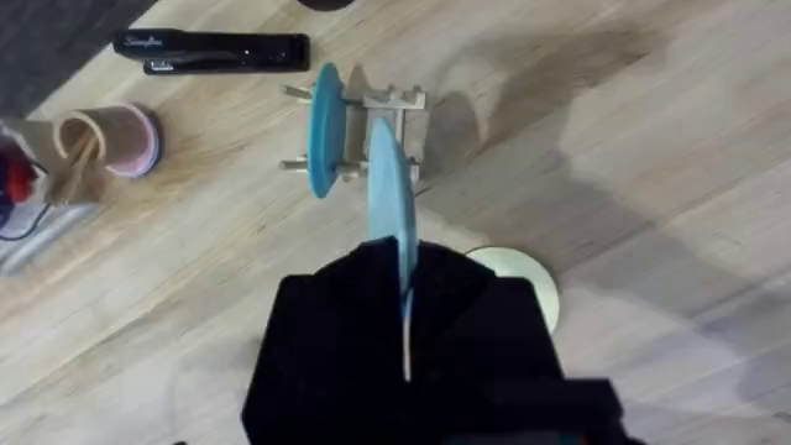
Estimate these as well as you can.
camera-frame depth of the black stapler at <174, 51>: 42.0 centimeters.
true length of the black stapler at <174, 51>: 18.1 centimeters.
